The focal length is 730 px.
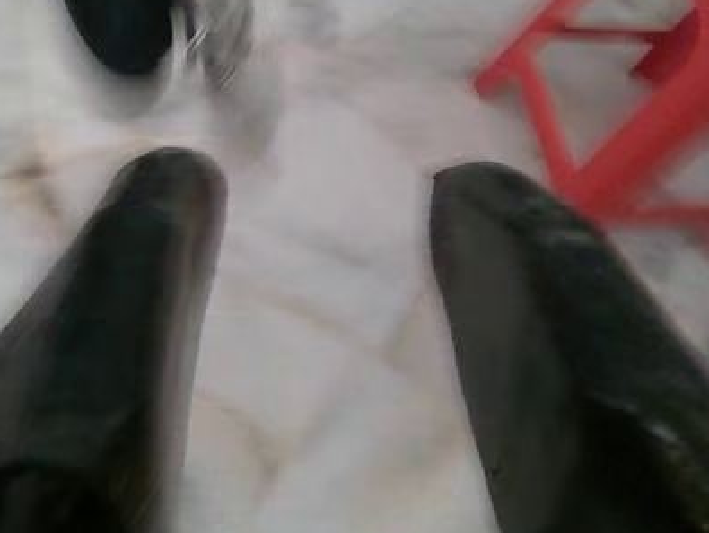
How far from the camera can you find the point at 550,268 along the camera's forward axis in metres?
0.071

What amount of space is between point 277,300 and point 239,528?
0.883 ft

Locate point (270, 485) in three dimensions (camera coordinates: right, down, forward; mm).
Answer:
(-98, 247, 832)

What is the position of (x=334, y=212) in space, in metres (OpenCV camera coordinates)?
(-0.030, -0.075, 0.981)

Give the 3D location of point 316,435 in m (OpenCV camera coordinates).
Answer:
(-0.047, 0.197, 0.867)

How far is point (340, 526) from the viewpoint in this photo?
2.743ft

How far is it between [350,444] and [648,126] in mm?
510

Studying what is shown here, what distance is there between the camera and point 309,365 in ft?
2.936

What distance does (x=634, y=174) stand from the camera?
89.9cm

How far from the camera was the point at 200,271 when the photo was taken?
0.084m

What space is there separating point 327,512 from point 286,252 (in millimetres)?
319

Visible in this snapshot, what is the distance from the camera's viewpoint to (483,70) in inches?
43.54

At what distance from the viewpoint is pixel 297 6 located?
111.7cm

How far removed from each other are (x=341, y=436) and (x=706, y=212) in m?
0.565

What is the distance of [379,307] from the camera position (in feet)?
3.106

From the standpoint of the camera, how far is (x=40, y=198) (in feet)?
2.900
